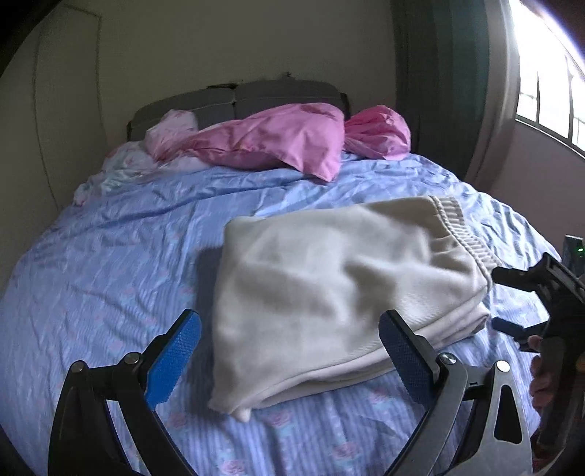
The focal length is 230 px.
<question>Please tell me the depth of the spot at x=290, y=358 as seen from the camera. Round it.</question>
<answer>Approximately 0.16 m</answer>
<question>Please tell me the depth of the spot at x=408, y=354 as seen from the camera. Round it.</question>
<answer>Approximately 0.07 m</answer>
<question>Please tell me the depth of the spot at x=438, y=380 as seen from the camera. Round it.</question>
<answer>Approximately 0.05 m</answer>
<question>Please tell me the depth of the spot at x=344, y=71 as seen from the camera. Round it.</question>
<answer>Approximately 1.54 m</answer>
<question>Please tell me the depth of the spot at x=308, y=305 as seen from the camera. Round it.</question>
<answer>Approximately 0.20 m</answer>
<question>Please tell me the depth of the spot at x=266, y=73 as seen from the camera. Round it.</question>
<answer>Approximately 1.50 m</answer>
